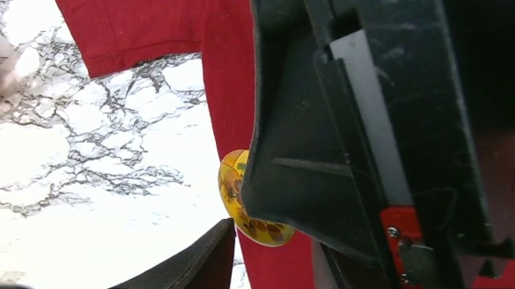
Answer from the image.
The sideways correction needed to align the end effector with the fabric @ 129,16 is 112 mm left.
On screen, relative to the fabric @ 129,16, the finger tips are lower.
